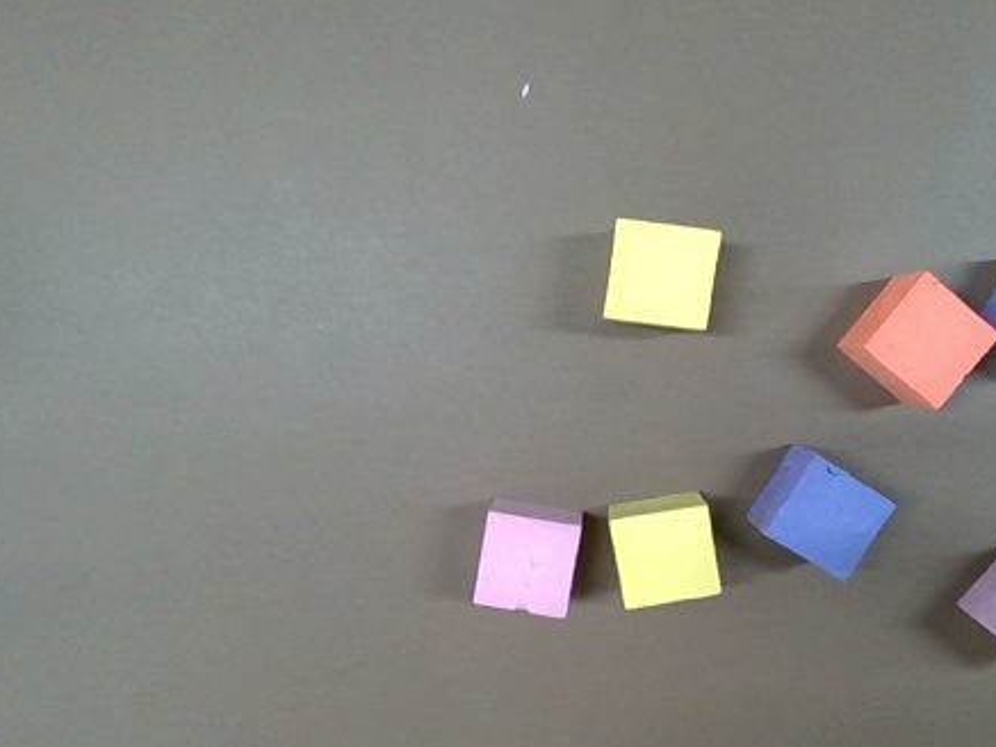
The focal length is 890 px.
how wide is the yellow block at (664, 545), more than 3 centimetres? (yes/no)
yes

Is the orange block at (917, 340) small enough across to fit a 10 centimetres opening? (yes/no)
yes

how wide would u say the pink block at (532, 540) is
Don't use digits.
six centimetres

